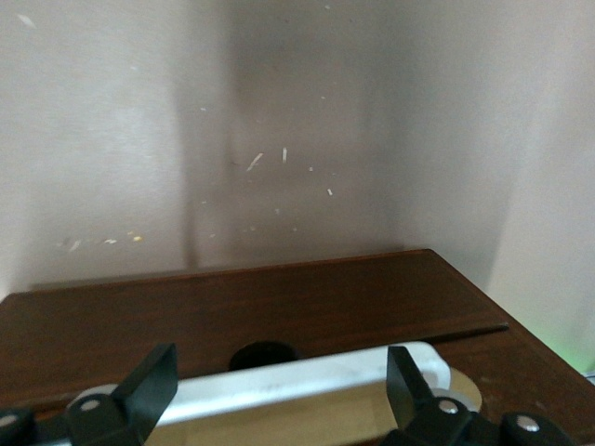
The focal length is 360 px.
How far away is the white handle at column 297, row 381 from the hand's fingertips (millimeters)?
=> 17 millimeters
